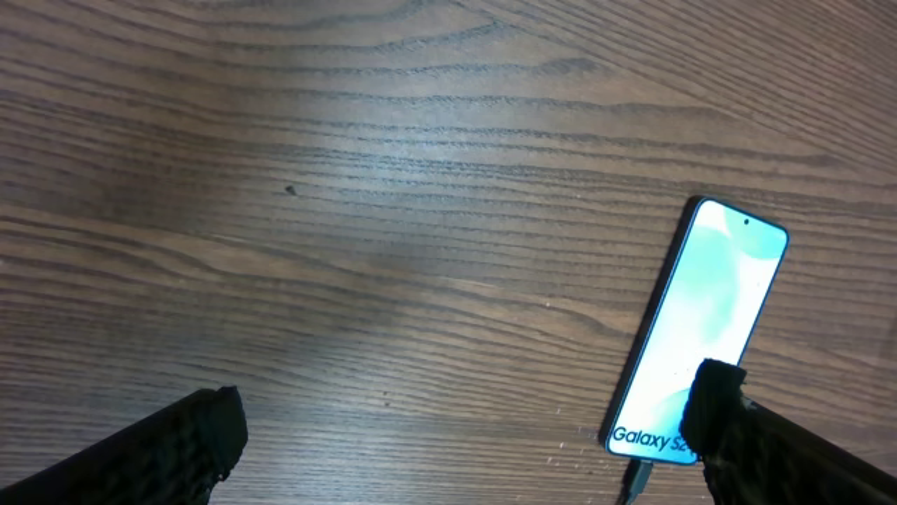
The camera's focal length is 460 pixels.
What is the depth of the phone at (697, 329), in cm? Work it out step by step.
Real span ~ 15.5 cm
Endpoints: (648, 459), (742, 211)
Span in pixels = sqrt((742 - 648)**2 + (459 - 211)**2) = 265 px
Distance = focal length * real span / span in pixels = 460 * 15.5 / 265 = 26.9 cm
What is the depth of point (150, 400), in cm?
19.2
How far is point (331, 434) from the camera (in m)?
0.22
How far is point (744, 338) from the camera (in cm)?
27.3
